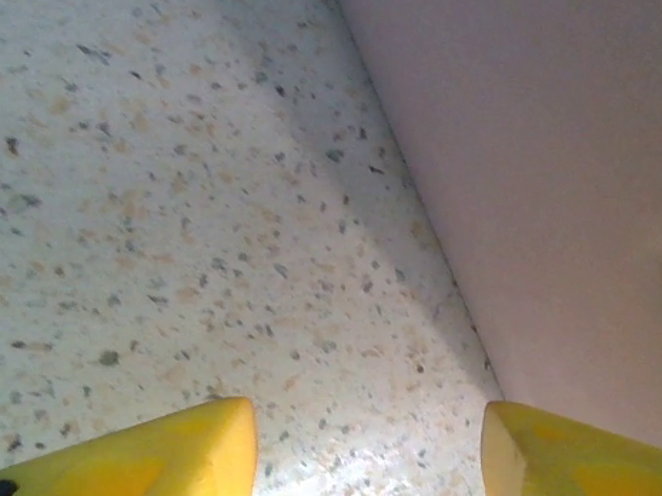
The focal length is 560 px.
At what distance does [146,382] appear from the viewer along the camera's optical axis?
0.124m

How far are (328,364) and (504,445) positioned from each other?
0.066 metres

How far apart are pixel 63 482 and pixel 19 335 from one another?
5.8cm

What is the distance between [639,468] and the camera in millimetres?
68

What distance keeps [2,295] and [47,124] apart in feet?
0.119

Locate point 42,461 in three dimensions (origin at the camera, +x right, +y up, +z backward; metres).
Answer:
(-0.036, -0.027, -0.072)

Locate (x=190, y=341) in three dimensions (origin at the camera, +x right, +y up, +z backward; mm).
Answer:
(-31, -21, -128)

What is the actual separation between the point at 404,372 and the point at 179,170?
0.252ft

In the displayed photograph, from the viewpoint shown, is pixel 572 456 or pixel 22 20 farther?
pixel 22 20

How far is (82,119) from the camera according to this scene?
0.397 ft

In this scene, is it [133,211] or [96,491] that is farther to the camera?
[133,211]

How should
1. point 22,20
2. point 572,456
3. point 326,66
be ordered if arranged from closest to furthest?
point 572,456
point 22,20
point 326,66

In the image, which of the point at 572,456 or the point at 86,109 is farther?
the point at 86,109

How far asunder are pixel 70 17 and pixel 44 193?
3.9 centimetres

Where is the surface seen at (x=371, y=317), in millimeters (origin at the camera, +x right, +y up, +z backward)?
(11, -18, -145)

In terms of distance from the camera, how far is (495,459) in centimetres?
8.4

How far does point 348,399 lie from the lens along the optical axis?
14.1cm

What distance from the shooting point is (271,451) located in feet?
0.438

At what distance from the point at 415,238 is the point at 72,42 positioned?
9.5 cm

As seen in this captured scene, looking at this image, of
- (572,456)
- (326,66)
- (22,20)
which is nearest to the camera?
(572,456)

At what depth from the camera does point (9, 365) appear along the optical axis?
4.51 inches

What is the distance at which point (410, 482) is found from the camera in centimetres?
14.7

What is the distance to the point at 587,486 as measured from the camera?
0.069 metres
